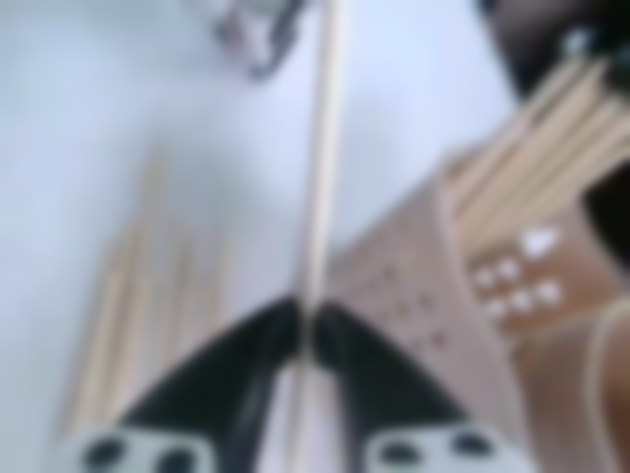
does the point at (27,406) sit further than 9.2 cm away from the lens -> yes
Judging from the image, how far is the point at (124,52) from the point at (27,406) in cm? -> 20.4
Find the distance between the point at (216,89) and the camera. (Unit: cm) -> 29.1
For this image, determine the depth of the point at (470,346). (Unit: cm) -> 15.6
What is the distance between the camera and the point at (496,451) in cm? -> 7.5
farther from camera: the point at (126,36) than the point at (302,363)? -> yes
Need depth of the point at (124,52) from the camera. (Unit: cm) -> 27.2
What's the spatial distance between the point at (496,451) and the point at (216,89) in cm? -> 27.3
